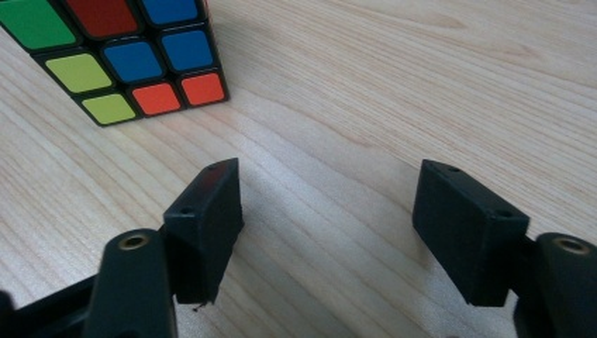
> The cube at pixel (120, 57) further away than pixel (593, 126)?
No.
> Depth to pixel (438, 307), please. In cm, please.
About 9.2 cm.
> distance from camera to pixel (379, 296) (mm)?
About 94 mm.
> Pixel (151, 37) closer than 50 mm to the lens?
No.
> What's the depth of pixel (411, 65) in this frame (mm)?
About 143 mm.
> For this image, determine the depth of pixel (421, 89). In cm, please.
About 13.6 cm.
